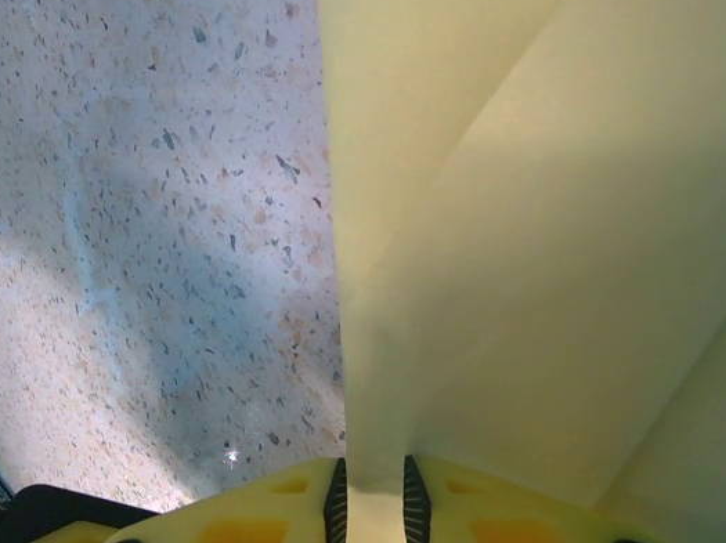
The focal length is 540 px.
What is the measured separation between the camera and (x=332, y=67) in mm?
86

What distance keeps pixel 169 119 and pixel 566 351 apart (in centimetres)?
9.9

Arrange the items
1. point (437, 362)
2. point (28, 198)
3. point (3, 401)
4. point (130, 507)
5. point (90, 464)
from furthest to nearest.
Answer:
point (3, 401) > point (90, 464) > point (28, 198) > point (130, 507) > point (437, 362)

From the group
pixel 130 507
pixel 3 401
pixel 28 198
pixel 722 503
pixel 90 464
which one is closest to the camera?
pixel 722 503

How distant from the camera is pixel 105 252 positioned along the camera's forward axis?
16.3cm

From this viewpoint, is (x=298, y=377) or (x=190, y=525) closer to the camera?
(x=190, y=525)

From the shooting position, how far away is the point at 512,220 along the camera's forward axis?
0.071m

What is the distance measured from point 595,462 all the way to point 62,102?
0.163 metres

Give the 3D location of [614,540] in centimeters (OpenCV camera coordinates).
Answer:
(2.9, 3.1, 6.1)

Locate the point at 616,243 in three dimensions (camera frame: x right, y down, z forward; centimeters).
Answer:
(3.0, -0.3, 6.4)

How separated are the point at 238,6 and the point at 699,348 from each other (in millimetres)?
92

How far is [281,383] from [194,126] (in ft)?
0.196

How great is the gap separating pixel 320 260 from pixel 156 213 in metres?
0.058

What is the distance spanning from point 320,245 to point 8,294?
0.206m

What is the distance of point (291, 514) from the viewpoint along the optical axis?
2.70 inches

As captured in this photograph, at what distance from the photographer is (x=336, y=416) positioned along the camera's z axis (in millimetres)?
112

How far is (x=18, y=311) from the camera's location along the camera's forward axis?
0.783ft

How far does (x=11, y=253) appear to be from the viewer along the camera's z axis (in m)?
0.223

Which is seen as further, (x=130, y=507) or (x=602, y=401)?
(x=130, y=507)

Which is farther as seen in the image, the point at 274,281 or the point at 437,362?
the point at 274,281

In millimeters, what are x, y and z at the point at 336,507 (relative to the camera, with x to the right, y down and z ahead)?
(-4, 36, 82)

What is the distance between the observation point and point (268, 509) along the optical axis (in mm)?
70

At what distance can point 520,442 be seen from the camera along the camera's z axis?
7.9 cm
